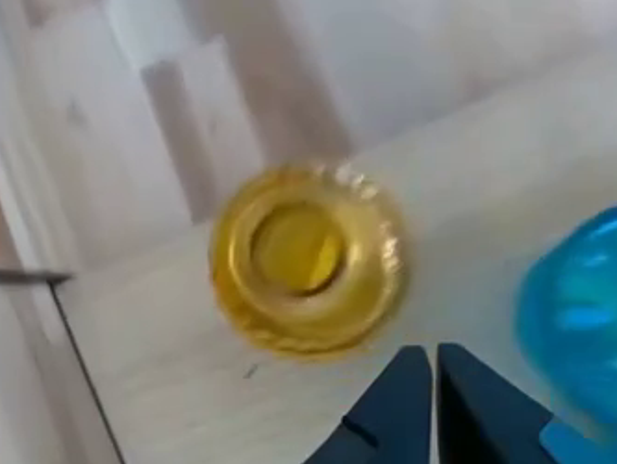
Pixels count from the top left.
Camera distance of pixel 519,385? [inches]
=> 9.3 inches
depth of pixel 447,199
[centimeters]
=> 24.9 centimeters
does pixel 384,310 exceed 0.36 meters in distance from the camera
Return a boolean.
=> false
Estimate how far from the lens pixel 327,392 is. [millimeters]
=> 245 millimeters
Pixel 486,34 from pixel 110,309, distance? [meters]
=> 0.220 meters
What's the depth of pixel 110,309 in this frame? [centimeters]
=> 26.0 centimeters
